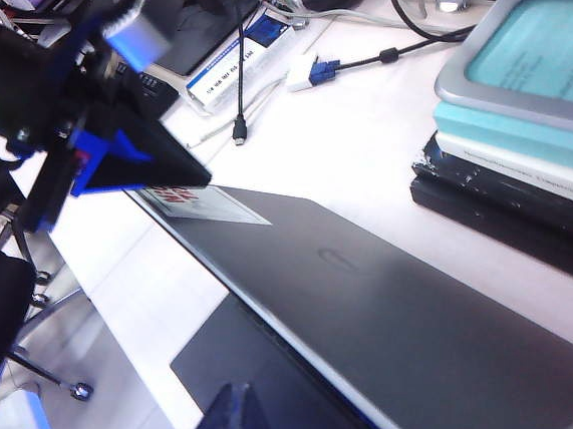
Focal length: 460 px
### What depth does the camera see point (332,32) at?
Around 69.0 cm.

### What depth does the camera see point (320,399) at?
Around 38.1 cm.

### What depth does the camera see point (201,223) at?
Around 27.7 cm.

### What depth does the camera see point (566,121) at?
Around 31.0 cm.

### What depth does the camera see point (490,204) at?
Around 38.0 cm.

